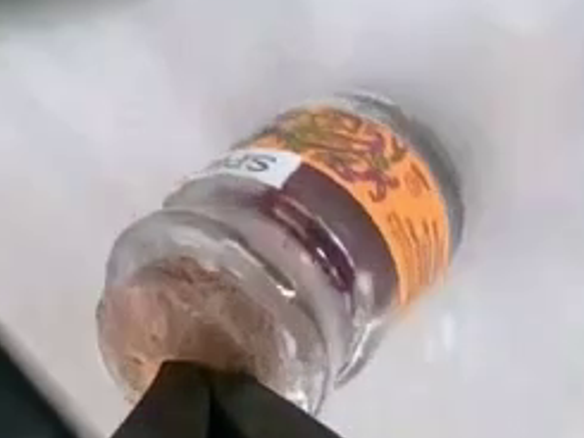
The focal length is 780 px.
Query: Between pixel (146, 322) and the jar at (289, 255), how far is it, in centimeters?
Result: 2.4 cm.
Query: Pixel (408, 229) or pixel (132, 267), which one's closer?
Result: Pixel (132, 267).
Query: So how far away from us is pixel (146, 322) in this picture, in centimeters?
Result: 11.5 cm.
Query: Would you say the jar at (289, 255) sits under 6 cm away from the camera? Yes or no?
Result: No.
